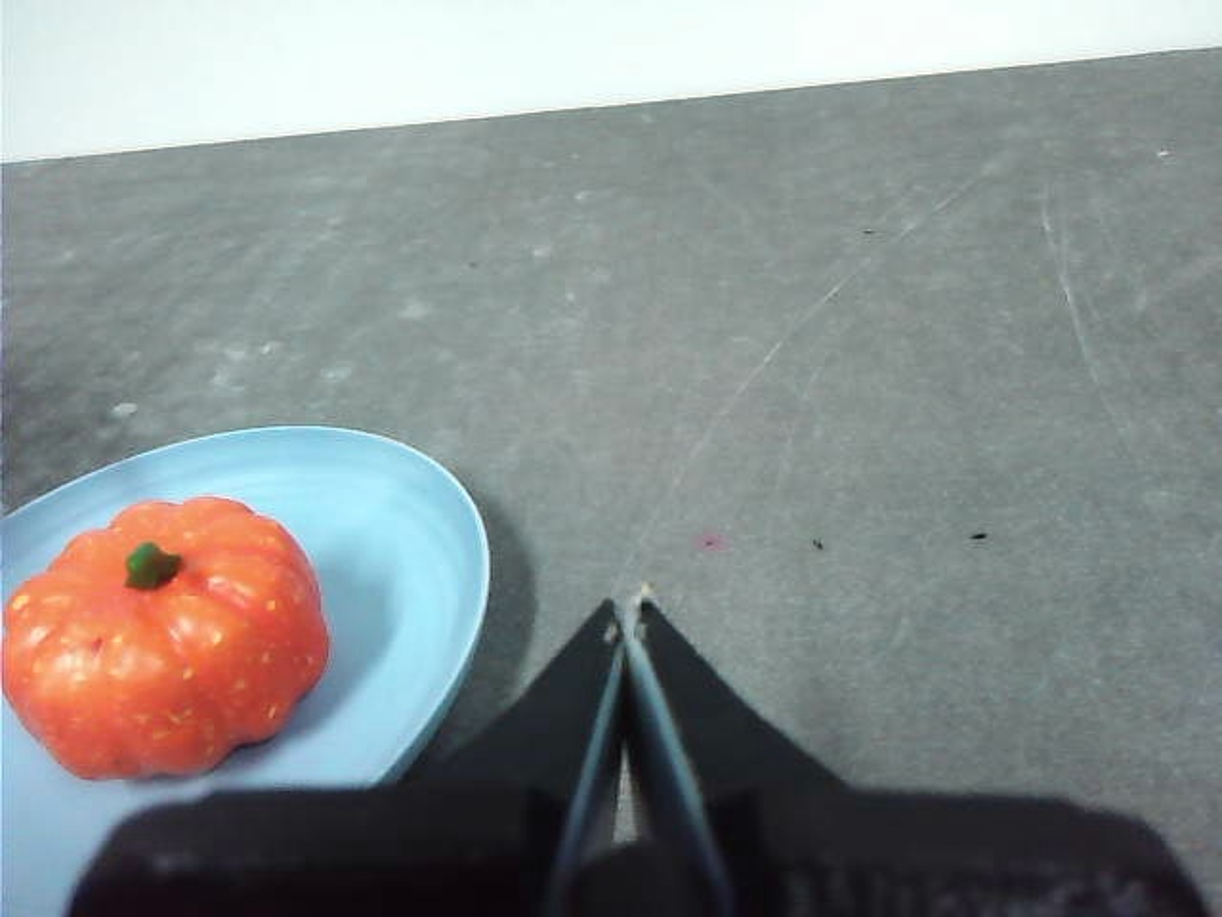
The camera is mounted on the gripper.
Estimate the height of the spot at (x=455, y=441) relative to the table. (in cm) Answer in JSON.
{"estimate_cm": 0.0}
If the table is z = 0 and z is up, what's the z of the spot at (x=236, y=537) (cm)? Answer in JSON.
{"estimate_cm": 5.7}
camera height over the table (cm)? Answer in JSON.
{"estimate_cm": 21.0}
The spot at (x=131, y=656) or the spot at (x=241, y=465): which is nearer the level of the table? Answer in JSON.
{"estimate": "spot at (x=241, y=465)"}
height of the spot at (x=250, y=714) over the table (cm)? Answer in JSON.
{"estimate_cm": 2.7}
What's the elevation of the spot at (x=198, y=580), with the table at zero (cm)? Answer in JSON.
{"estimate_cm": 5.7}
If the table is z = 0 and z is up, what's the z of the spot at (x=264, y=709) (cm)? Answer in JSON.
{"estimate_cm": 2.5}
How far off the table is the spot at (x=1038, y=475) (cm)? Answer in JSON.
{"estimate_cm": 0.0}
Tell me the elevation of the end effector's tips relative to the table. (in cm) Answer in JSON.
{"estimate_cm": 10.8}
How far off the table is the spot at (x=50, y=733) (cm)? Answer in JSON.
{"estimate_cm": 4.1}
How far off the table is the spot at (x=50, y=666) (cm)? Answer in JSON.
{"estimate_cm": 5.6}
